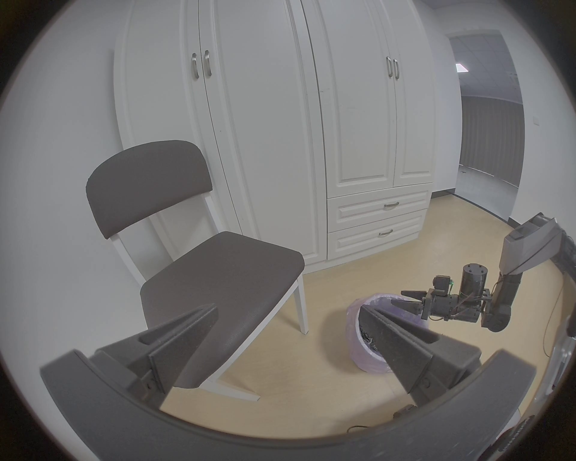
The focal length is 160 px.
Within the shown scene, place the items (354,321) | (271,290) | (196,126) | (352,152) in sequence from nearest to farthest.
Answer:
(271,290) < (354,321) < (196,126) < (352,152)

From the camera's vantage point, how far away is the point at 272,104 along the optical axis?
0.456 meters

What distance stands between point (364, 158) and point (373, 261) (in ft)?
2.048

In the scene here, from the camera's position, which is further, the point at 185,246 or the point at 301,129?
the point at 185,246

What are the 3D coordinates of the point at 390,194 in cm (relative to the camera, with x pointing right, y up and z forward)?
(55.0, 19.7, 72.8)

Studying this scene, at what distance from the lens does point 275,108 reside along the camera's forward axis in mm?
465

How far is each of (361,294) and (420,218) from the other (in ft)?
2.292

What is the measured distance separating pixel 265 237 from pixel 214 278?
0.385 metres

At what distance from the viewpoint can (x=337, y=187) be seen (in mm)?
660

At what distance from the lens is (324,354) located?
0.506 meters

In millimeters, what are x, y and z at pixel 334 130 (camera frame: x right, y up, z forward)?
(185, 400, 537)

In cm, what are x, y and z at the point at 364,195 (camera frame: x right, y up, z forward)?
(37.9, 17.3, 70.7)

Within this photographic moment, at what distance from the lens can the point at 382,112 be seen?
0.519 meters

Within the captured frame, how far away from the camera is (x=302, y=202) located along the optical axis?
66.7 cm

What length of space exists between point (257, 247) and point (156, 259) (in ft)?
2.366

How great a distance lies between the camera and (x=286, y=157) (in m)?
0.561

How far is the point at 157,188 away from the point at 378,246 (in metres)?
1.144

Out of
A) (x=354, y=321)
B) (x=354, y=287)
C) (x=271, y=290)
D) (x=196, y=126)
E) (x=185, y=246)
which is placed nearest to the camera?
(x=271, y=290)

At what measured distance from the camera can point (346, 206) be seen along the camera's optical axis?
718 mm

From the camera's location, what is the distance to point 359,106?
0.498 meters

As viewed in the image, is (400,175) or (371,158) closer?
(371,158)

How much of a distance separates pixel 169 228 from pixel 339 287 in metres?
0.887

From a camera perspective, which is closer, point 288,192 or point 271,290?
point 271,290
